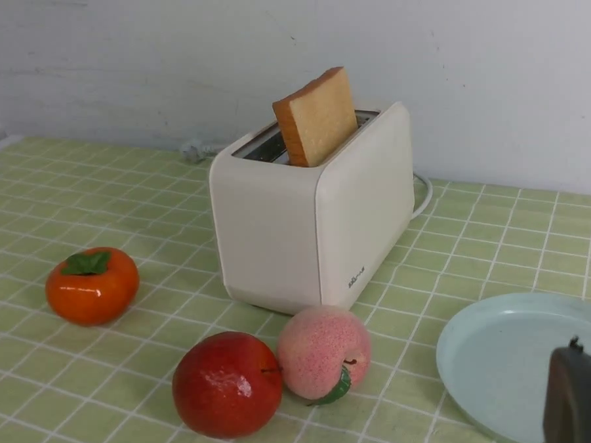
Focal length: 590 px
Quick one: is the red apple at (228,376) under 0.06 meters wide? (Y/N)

N

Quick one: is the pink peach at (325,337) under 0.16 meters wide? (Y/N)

Y

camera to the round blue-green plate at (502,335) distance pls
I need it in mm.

around 553 millimeters

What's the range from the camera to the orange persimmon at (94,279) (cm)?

around 57.8 centimeters

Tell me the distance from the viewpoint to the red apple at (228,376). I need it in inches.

around 17.3 inches

